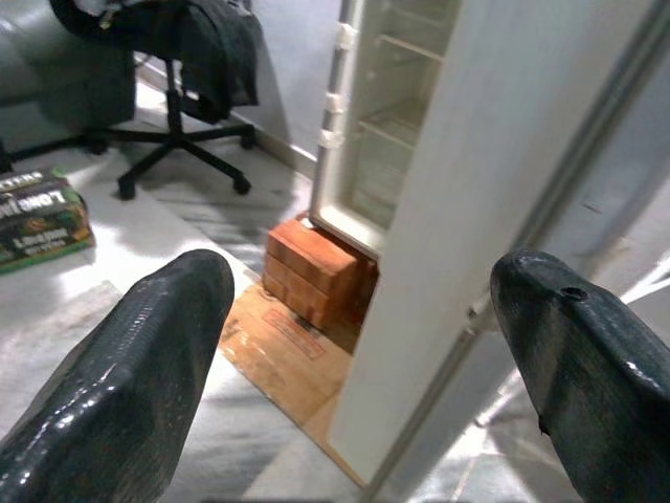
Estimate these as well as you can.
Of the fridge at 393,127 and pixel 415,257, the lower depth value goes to pixel 415,257.
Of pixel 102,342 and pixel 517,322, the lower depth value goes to pixel 102,342.
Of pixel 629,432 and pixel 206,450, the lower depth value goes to pixel 629,432.
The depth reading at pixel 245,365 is 945 millimeters.
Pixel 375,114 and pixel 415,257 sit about 691 millimeters from each other.
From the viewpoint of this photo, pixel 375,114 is 945 millimeters away.
